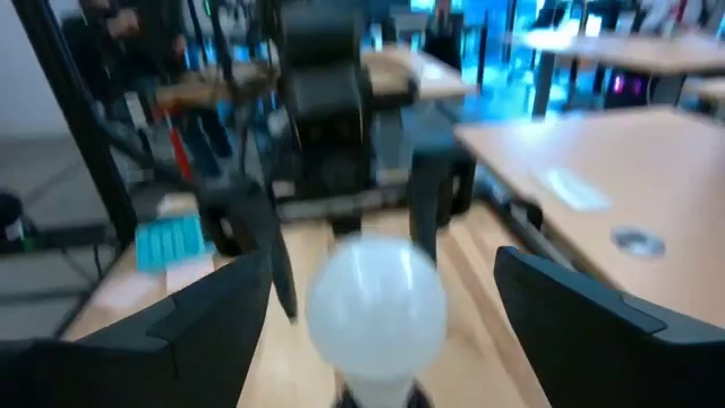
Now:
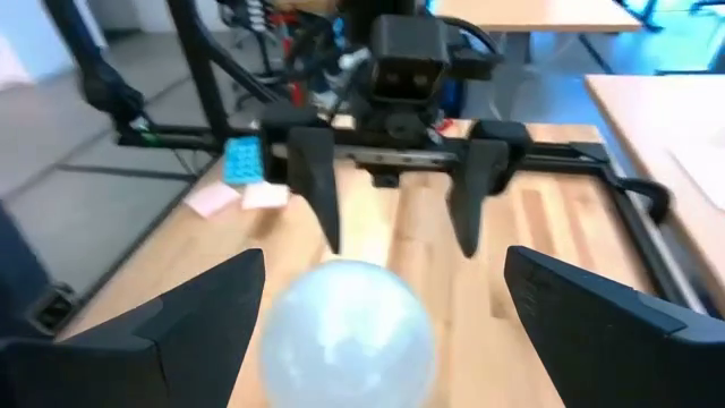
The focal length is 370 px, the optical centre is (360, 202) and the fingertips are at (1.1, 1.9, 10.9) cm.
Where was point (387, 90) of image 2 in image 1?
[313, 143]
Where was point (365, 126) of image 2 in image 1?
[305, 179]
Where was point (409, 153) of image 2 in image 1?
[356, 194]
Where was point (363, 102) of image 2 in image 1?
[295, 159]
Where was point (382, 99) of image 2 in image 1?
[312, 151]
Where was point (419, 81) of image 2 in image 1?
[342, 129]
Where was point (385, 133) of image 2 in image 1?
[324, 184]
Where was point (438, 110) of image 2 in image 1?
[370, 149]
